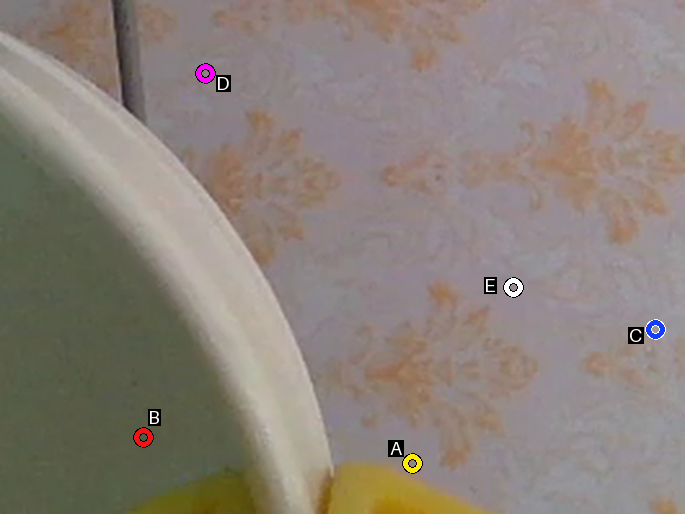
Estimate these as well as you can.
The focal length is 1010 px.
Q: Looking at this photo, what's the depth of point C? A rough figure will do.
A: 13 in
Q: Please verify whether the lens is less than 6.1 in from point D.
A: Nope
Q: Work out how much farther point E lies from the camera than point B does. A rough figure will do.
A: 9 in
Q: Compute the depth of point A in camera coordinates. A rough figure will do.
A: 13 in
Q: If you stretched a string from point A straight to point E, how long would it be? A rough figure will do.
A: 3 in
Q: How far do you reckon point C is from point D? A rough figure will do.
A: 7 in
